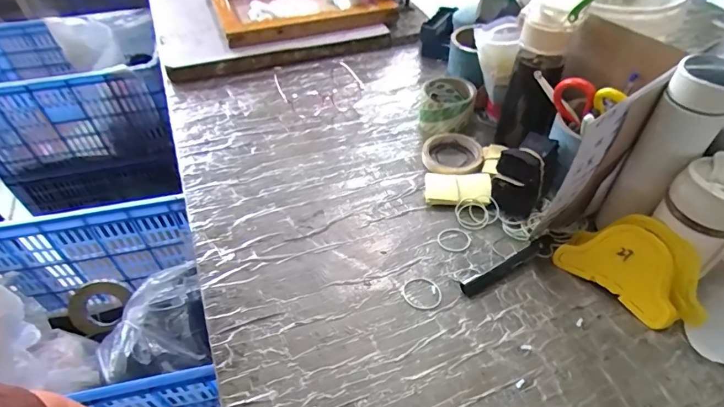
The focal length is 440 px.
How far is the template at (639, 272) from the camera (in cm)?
51.1
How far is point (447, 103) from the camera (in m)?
0.697
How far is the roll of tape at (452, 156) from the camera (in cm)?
67.9
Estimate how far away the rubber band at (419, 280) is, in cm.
52.8
